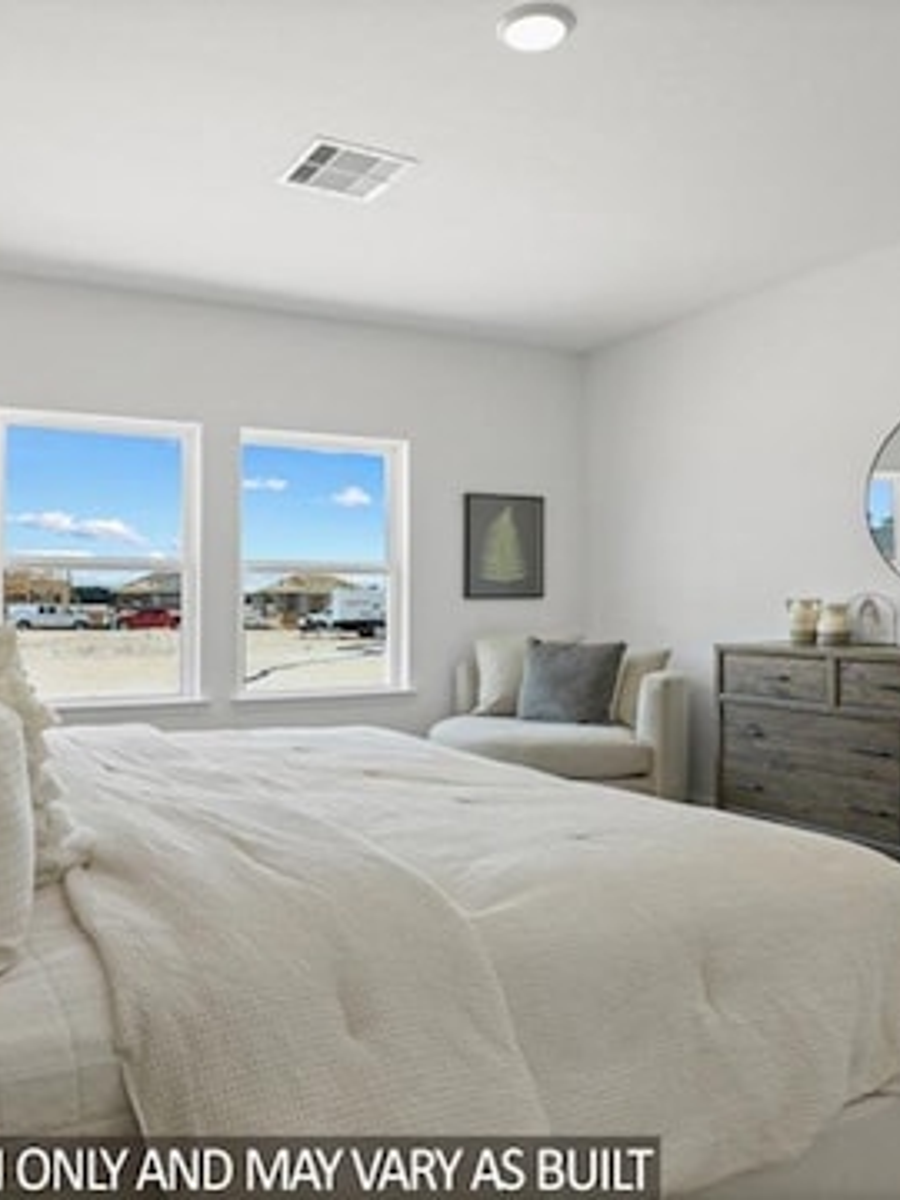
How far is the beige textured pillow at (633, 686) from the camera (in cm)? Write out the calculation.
Edges: (662, 648), (618, 724)
Real size: about 42.2 cm
Size in pixels = sqrt((662 - 618)^2 + (724 - 648)^2) = 88 px
Focal length: about 980 px
Depth = focal length * real size / size in pixels = 980 * 42.2 / 88 = 470.0 cm
